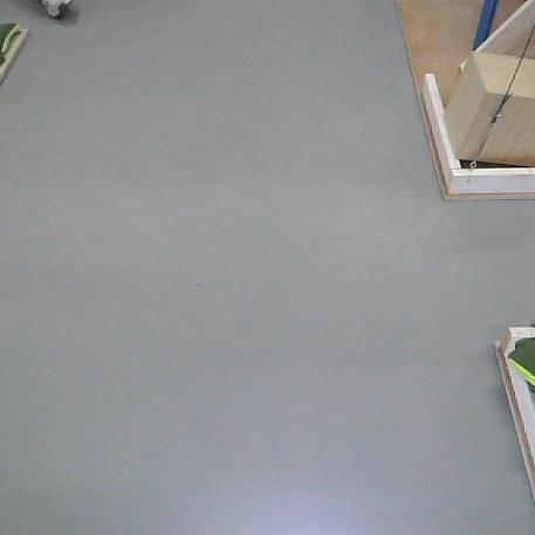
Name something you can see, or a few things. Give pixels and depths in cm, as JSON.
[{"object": "beige wooden box", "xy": [500, 105], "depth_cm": 166.4}]
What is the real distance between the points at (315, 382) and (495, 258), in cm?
64.8
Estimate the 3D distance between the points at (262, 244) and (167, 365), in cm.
45.2
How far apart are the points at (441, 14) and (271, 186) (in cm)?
126.7
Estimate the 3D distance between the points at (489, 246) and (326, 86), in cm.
94.3
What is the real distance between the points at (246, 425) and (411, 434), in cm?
38.2
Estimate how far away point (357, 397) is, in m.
1.381
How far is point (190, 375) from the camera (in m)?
1.425
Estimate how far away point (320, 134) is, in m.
2.034
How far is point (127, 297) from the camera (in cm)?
157.7
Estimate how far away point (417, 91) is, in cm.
215.4
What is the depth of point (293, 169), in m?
1.899
